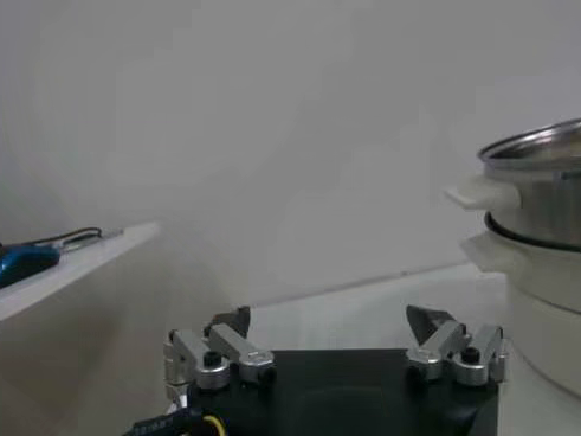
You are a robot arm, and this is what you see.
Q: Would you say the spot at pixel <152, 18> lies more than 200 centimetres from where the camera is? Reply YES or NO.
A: NO
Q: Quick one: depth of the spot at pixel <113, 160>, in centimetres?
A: About 72.7 centimetres.
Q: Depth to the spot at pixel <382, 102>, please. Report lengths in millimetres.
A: About 650 millimetres.
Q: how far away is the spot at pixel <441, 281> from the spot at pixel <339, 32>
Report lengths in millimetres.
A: Looks like 445 millimetres.
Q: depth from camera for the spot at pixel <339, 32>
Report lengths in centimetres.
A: 63.5 centimetres.
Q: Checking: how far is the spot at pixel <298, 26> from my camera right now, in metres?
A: Somewhere near 0.641 metres.
